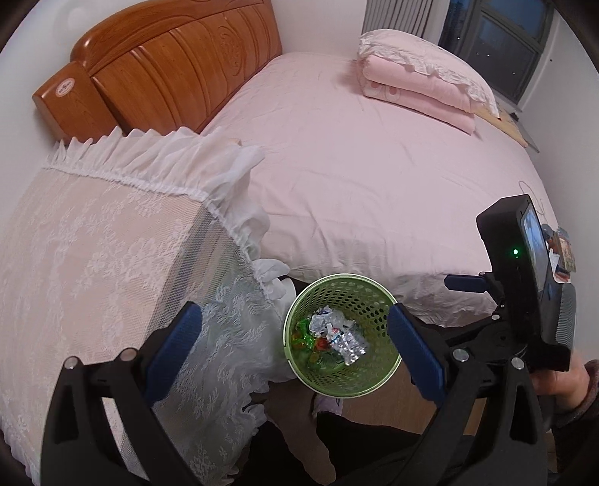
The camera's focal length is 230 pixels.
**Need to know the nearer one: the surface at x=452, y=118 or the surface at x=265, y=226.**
Pretty sure it's the surface at x=265, y=226.

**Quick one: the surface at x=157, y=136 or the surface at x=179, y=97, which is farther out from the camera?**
Farther: the surface at x=179, y=97

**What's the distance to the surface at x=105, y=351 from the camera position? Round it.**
15 centimeters, roughly.

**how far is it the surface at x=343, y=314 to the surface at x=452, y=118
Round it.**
It's about 109 centimeters.

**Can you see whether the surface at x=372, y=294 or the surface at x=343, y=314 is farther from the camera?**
The surface at x=343, y=314 is further away.

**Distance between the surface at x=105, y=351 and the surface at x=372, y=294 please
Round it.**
Roughly 52 centimeters in a straight line.

